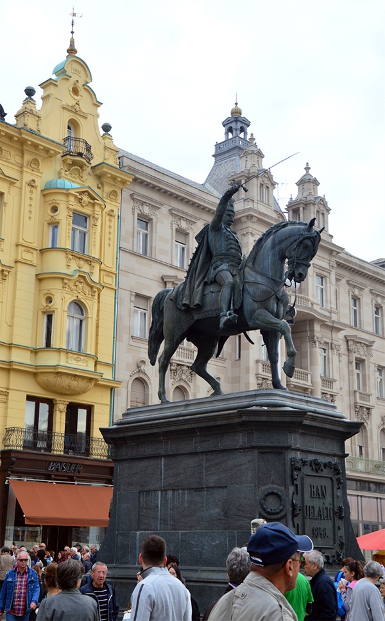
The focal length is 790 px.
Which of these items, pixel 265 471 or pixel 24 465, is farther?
pixel 24 465

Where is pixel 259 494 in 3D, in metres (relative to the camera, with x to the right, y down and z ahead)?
(0.96, 2.64, 11.34)

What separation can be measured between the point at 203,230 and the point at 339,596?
21.6 feet

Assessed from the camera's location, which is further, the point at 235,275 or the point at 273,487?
the point at 235,275

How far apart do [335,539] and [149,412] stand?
3.82 m

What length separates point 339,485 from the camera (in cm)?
1231

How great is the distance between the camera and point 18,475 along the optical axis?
2928cm

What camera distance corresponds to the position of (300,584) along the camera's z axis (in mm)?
7074

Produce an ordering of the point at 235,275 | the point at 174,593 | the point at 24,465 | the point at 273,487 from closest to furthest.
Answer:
the point at 174,593 → the point at 273,487 → the point at 235,275 → the point at 24,465

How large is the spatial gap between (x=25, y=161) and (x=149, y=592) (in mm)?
28906

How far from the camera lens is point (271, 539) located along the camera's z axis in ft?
12.0

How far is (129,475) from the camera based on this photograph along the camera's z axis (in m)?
13.5

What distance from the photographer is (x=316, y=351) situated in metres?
43.6

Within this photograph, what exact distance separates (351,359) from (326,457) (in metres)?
35.9

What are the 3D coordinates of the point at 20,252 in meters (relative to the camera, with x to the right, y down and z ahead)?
(-6.91, -2.34, 31.81)

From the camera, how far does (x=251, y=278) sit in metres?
13.4

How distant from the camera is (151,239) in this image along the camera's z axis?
37.5 metres

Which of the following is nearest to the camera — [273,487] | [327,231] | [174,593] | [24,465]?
[174,593]

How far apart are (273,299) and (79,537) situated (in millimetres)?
20390

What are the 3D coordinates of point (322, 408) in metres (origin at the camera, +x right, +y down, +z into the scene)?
(2.07, 1.57, 12.58)

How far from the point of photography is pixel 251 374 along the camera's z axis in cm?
3828

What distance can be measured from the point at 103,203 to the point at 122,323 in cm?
534

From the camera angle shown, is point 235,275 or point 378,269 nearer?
point 235,275
